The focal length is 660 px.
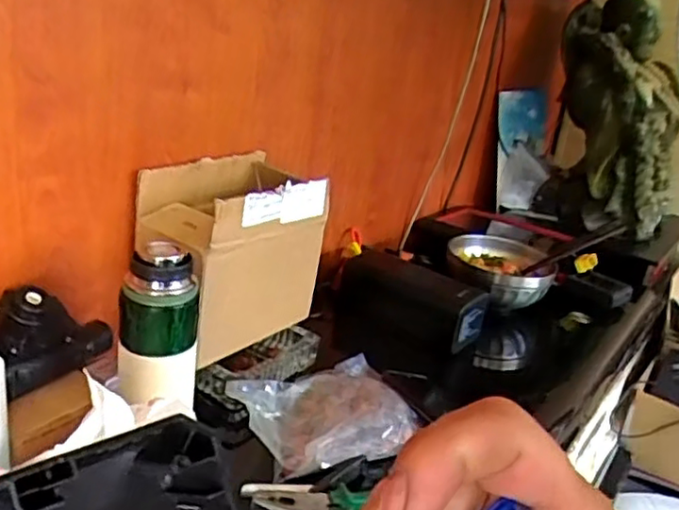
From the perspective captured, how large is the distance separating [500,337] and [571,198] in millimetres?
485

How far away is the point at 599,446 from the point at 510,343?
0.371 m

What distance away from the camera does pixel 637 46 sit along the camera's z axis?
1221 mm

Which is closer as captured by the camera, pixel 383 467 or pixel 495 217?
pixel 383 467

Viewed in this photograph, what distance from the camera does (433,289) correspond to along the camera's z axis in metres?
0.902

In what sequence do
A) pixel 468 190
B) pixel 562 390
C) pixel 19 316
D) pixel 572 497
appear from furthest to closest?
pixel 468 190 > pixel 562 390 > pixel 19 316 > pixel 572 497

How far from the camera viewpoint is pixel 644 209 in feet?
4.085

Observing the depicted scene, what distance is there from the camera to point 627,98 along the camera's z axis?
3.792 feet

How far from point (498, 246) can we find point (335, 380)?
1.568ft

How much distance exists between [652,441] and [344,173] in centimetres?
79.7

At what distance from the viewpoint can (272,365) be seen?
2.353ft

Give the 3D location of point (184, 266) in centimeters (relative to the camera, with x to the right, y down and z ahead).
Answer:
(-12.5, 1.0, 53.0)

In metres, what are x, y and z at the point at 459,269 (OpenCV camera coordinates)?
(0.172, 0.021, 0.937)

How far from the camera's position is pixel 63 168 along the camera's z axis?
23.74 inches

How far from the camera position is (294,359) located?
2.501 feet

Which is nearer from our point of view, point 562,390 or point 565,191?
point 562,390

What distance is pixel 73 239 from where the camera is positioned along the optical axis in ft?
2.066

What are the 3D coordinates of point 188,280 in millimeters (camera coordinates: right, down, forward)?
(-124, 20, 537)

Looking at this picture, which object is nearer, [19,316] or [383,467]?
[19,316]

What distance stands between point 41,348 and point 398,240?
0.716m

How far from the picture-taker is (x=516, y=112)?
1.338 metres

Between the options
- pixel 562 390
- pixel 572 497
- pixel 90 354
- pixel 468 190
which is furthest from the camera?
pixel 468 190

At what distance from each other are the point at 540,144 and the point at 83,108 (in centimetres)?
113.2
